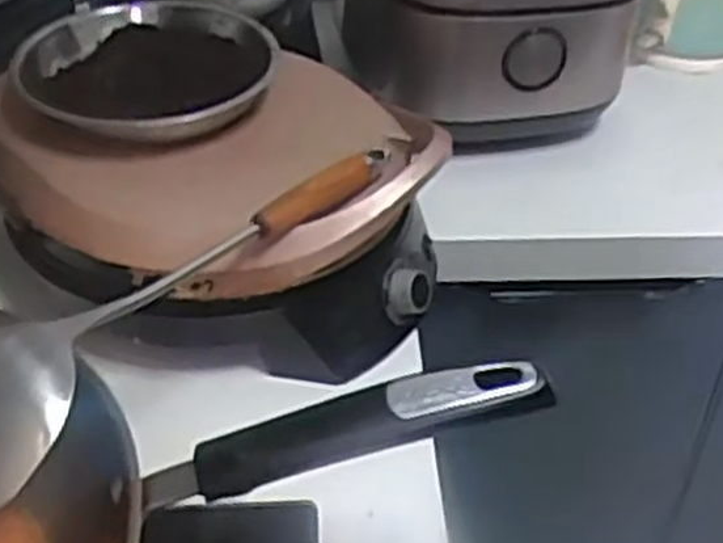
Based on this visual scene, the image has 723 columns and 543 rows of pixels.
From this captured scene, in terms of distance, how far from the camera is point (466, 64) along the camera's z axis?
93.0 cm

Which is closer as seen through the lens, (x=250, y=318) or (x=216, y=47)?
(x=250, y=318)

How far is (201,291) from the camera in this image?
0.676 meters

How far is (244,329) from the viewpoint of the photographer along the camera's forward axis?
70.8cm

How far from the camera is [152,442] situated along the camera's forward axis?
70.6 centimetres

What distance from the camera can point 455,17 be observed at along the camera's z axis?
33.60 inches

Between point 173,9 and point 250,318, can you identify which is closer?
point 250,318

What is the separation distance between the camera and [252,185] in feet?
2.362

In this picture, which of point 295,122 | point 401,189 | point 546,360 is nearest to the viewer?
point 401,189

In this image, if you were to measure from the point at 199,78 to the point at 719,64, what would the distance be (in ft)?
2.071

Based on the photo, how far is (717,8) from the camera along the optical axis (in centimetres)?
107.2

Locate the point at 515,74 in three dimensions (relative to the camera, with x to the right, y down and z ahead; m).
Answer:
(0.134, -0.171, 0.887)

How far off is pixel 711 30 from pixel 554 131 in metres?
0.268

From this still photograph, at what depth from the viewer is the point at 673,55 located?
43.38 inches

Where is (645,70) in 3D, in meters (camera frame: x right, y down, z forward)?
(0.303, -0.215, 1.083)

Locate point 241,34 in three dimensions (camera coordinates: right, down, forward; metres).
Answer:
(-0.093, -0.183, 0.804)

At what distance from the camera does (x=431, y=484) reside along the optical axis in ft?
2.145

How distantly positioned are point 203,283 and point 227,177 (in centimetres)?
8.4

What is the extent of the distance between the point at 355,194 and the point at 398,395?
0.277 m

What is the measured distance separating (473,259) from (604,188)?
0.188m

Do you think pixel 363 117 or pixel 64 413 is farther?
pixel 363 117

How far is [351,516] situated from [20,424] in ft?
0.723

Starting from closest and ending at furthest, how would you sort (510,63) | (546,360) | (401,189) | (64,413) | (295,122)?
1. (64,413)
2. (401,189)
3. (295,122)
4. (510,63)
5. (546,360)
